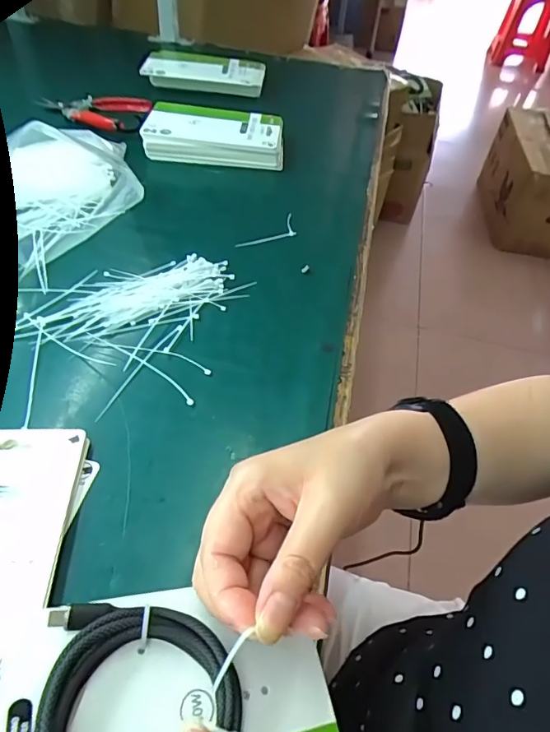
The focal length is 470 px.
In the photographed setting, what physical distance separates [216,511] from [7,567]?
6.28 inches

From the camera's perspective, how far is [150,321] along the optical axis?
1.450 ft

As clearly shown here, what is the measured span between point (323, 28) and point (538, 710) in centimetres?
279.9

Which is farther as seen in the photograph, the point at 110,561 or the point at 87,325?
the point at 87,325

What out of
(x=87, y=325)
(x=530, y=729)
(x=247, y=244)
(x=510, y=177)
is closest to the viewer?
(x=530, y=729)

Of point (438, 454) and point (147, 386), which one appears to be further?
point (147, 386)

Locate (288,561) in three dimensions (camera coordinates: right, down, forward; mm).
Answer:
(6, 84, 203)

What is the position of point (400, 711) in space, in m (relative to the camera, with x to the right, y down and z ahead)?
(0.075, 0.205, 0.281)

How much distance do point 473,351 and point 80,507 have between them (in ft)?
4.812

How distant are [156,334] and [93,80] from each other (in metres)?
0.873

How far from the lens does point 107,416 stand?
37.4 cm

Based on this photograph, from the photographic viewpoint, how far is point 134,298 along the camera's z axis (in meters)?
0.451

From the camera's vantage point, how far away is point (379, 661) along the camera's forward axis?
35.1 centimetres

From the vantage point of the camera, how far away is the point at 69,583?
29.6cm

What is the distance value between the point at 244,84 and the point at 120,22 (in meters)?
0.800

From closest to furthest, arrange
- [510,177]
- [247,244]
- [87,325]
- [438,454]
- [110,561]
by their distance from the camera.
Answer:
1. [438,454]
2. [110,561]
3. [87,325]
4. [247,244]
5. [510,177]

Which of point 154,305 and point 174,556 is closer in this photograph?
point 174,556

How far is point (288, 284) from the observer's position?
493mm

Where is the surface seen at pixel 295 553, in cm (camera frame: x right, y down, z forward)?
(0.9, 8.1, 20.5)

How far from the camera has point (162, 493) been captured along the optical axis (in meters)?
0.337

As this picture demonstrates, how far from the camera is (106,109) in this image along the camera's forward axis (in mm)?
712

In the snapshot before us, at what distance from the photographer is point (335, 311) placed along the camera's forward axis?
47.1cm

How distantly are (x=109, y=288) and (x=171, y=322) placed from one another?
0.075 m
